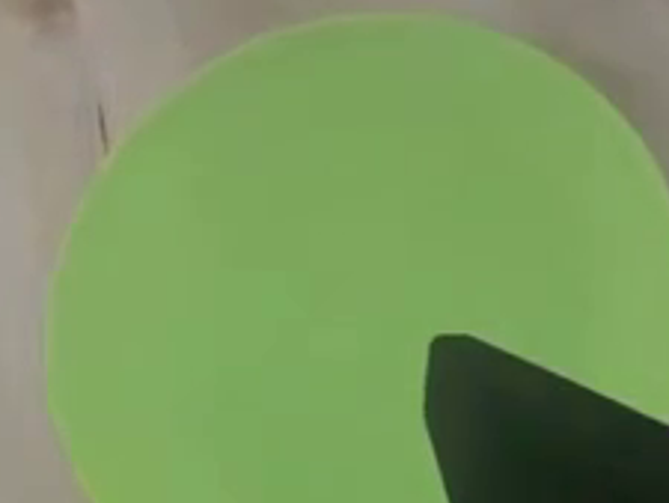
1. please estimate depth for the point at (355, 248)
No need to be exact.
The estimated depth of the point at (355, 248) from the camera is 41 cm.
2. Find the real distance, not the image one, between the point at (355, 248) and the point at (188, 87). No need to be exact.
Between the point at (355, 248) and the point at (188, 87), the distance is 12 cm.
3. Depth estimate for the point at (575, 278), please. No need to be exact.
The distance between the lens and the point at (575, 278) is 37 cm.
4. How far from the camera would you say the point at (260, 409) is? No need to be exact.
The distance between the lens and the point at (260, 409) is 39 cm.
5. How far off is the point at (188, 87) from whoever took this picture? No need to be exact.
The point at (188, 87) is at a depth of 45 cm.
6. Where along the depth axis is the point at (465, 218), counting from the camera? No need to be exact.
The range from the camera to the point at (465, 218) is 40 cm.
7. What is the depth value of the point at (307, 150)? No need to be exact.
Along the camera's viewing axis, the point at (307, 150) is 43 cm out.
